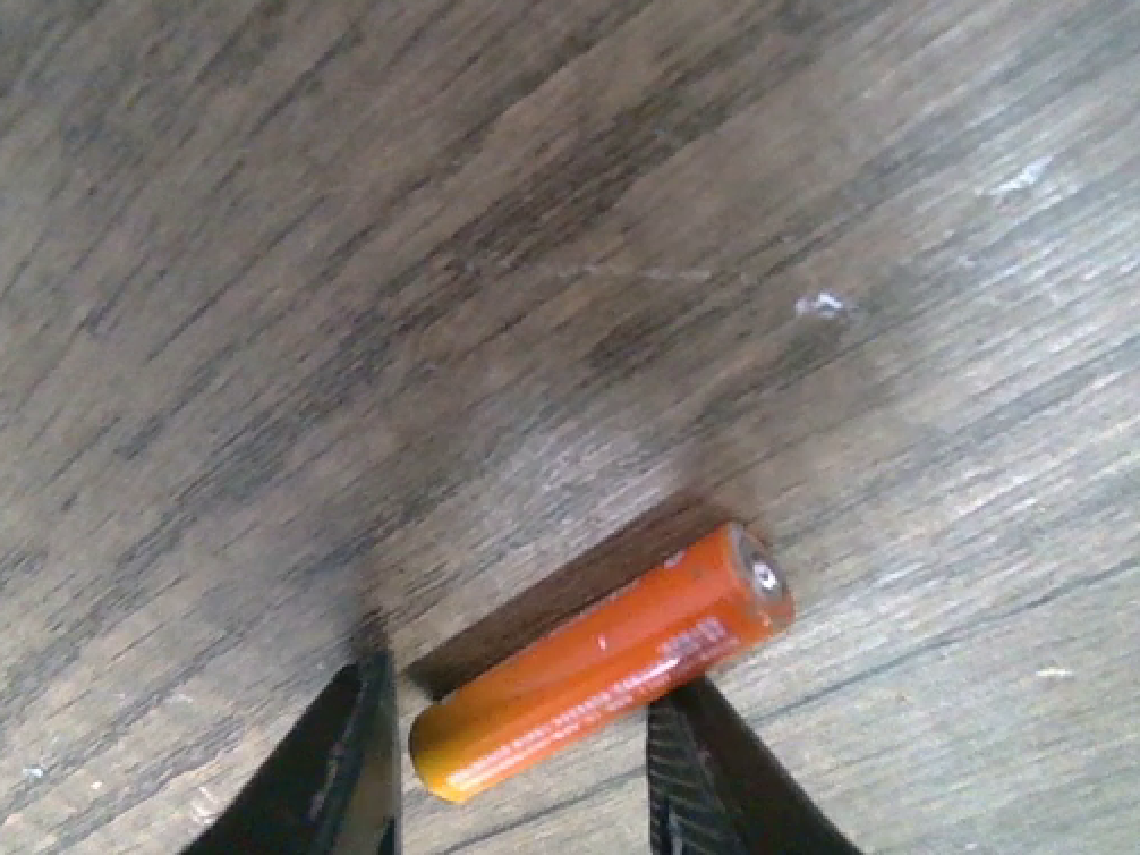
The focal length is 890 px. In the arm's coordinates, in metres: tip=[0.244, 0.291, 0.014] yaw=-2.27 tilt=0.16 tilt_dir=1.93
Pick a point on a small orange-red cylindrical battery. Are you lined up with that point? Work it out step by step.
Small orange-red cylindrical battery: at (597, 661)
Going straight down, the gripper lands at: (561, 716)
Offset right in the image ≈ 0.004 m
Offset up in the image ≈ 0.014 m
Image right, in the arm's axes = (cos(yaw), sin(yaw)) = (cos(-2.27), sin(-2.27)) = (-0.644, -0.765)
Image up, in the arm's axes = (-sin(yaw), cos(yaw)) = (0.765, -0.644)
Move = offset right × image right + offset up × image up = 0.004 × (-0.644, -0.765) + 0.014 × (0.765, -0.644) = (0.008, -0.012) m
Target = tip + move = (0.244, 0.291) + (0.008, -0.012) = (0.252, 0.279) m
Distance to move = √(0.008² + (-0.012)²) = 0.014 m
Lined up (within 0.02 m)? 0.014 < 0.02, so yes
